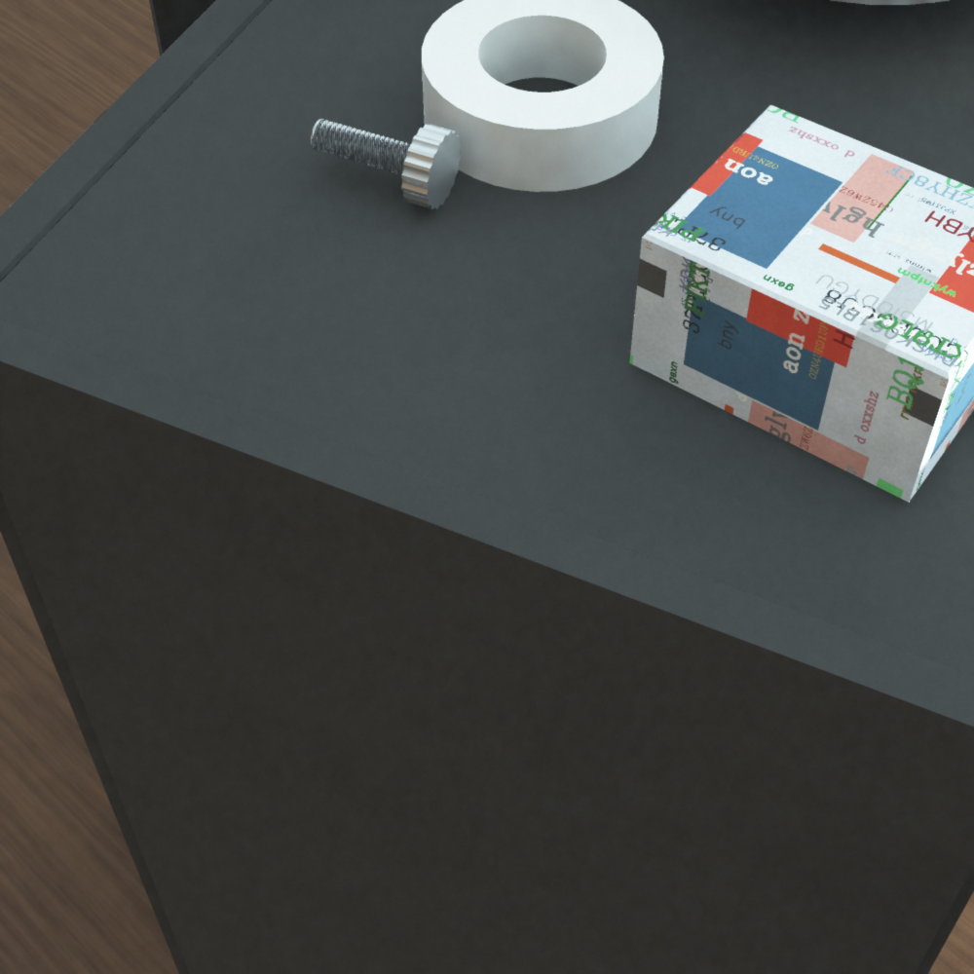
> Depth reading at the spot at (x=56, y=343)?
approx. 350 millimetres
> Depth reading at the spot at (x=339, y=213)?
approx. 378 millimetres
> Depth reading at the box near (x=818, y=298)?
approx. 304 millimetres
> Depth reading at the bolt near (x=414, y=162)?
approx. 366 millimetres
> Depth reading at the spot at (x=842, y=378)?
approx. 308 millimetres
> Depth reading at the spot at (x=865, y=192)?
approx. 324 millimetres
